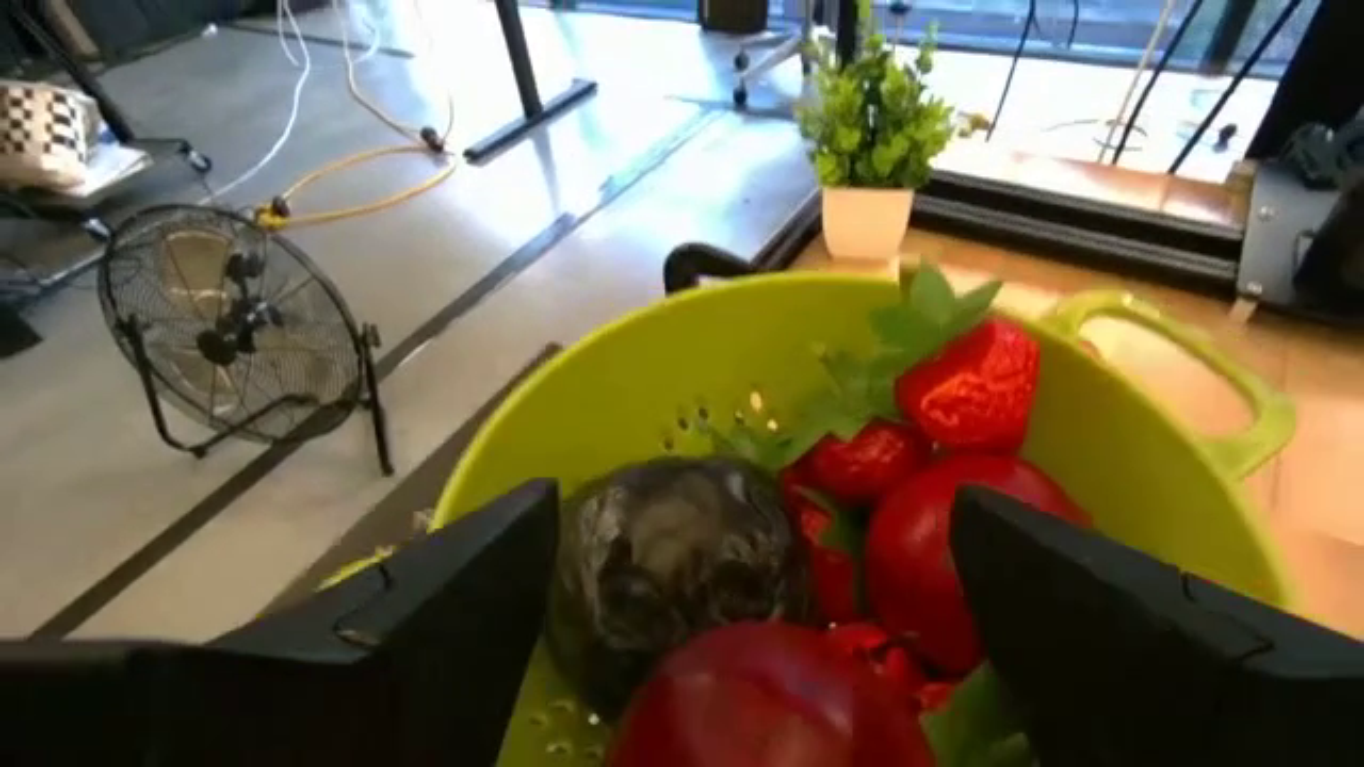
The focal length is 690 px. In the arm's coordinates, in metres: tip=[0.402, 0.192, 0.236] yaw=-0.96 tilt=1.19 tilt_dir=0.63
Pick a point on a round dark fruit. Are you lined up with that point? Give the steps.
Round dark fruit: at (672, 557)
Spot straight below the gripper: (752, 572)
Offset right in the picture ≈ -0.014 m
Offset up in the picture ≈ 0.003 m
Picture right, in the arm's axes = (cos(yaw), sin(yaw)) = (cos(-0.96), sin(-0.96)) = (0.574, -0.819)
Picture up, in the arm's axes = (-sin(yaw), cos(yaw)) = (0.819, 0.574)
Move = offset right · picture right + offset up · picture up = -0.014 · (0.574, -0.819) + 0.003 · (0.819, 0.574) = (-0.006, 0.013) m
Target = tip + move = (0.402, 0.192) + (-0.006, 0.013) = (0.396, 0.205) m
Distance to move = √((-0.006)² + 0.013²) = 0.014 m
Lined up (within 0.02 m)? 0.014 < 0.02, so yes
